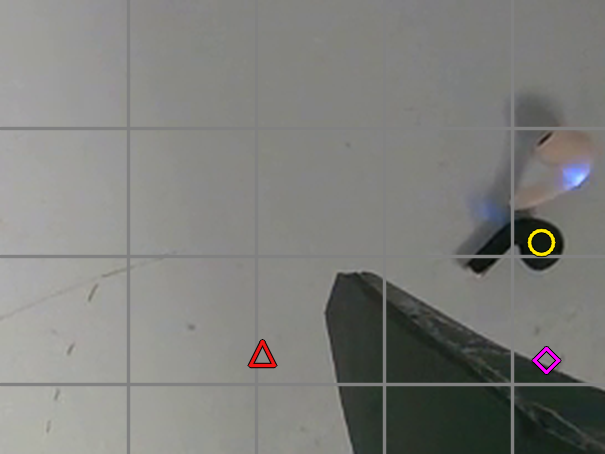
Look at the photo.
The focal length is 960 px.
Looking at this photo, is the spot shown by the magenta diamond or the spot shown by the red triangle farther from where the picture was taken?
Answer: spot shown by the magenta diamond
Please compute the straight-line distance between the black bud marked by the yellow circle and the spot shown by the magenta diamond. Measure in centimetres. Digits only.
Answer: 5.2
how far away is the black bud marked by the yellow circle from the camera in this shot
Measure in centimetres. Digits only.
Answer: 34.2
